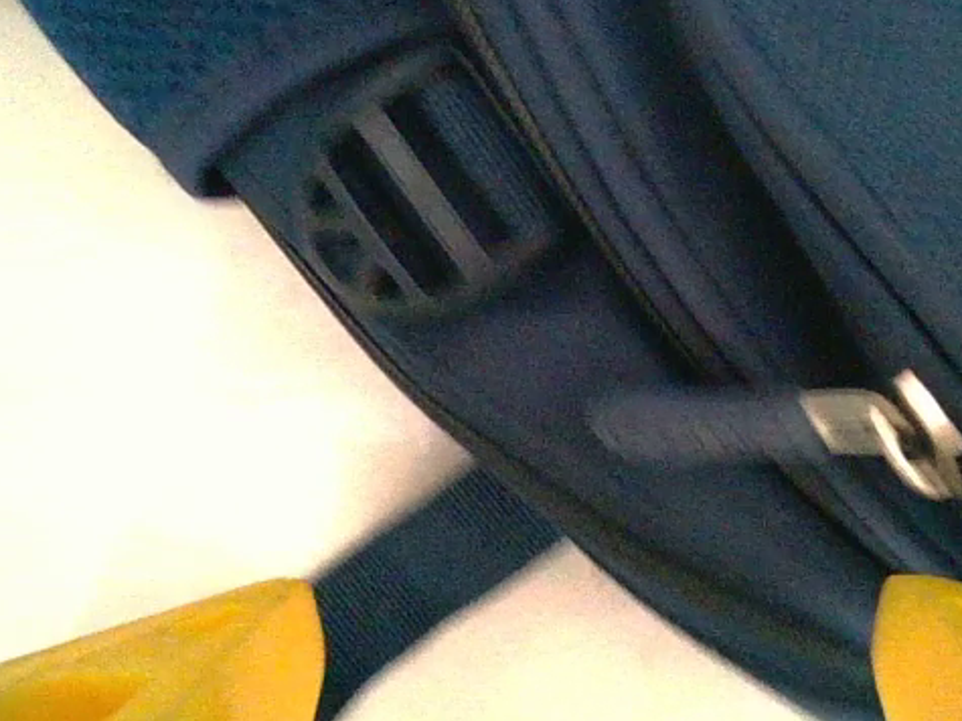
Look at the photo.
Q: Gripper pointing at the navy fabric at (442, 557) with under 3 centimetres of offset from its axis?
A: No
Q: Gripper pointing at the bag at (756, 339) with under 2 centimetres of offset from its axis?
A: No
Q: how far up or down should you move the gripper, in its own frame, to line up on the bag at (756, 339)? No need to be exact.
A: 1 inch up
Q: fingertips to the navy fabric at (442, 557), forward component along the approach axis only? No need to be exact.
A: 2 inches
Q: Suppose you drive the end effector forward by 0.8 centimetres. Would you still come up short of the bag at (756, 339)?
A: Yes
